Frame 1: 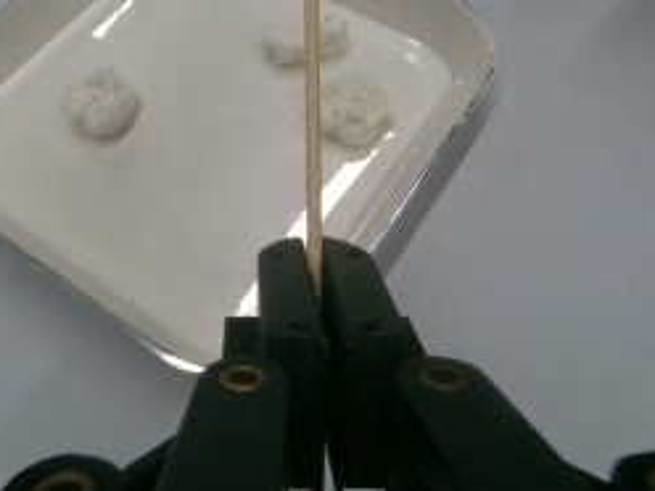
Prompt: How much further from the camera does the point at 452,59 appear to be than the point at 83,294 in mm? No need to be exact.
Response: About 62 millimeters

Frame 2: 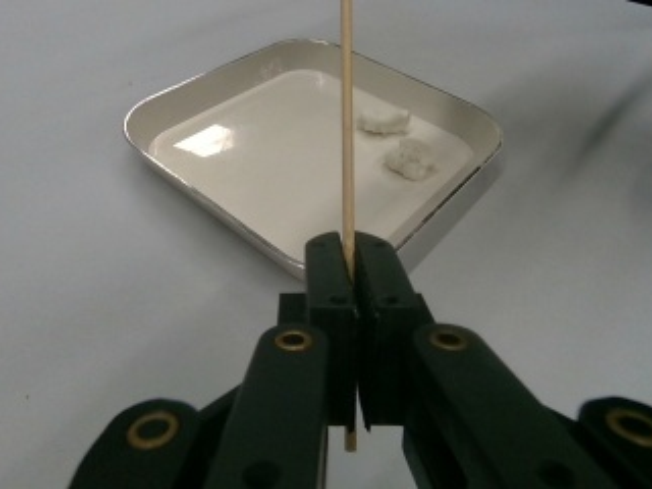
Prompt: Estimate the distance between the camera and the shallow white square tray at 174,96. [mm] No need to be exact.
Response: About 230 millimeters

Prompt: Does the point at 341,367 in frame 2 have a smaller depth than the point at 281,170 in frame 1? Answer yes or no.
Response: Yes

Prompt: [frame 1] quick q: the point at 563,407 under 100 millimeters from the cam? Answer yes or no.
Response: No

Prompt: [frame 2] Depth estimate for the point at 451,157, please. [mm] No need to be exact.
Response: About 239 millimeters

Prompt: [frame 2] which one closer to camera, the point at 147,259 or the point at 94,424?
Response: The point at 94,424

